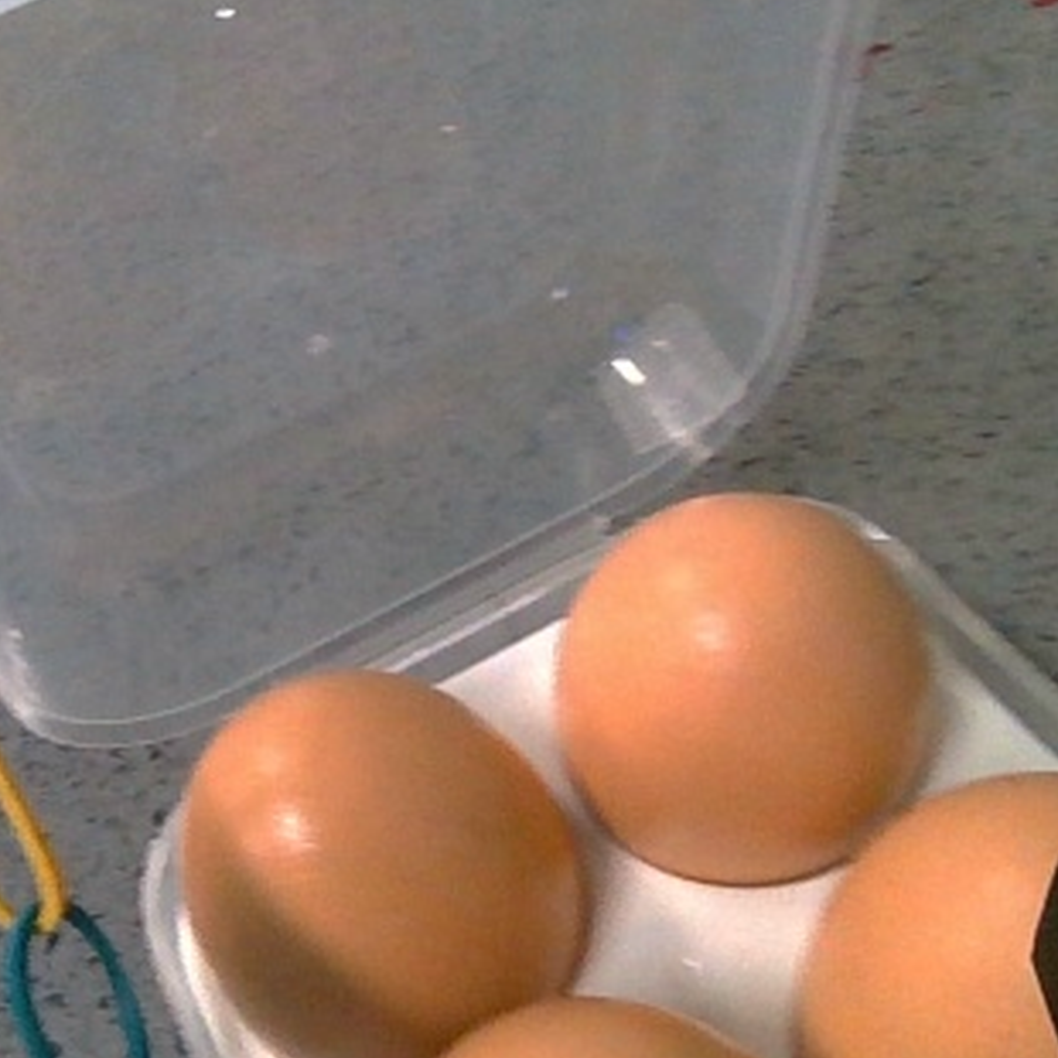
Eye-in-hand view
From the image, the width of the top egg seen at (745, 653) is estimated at 4.0 cm.
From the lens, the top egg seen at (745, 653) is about 14.1 cm away.
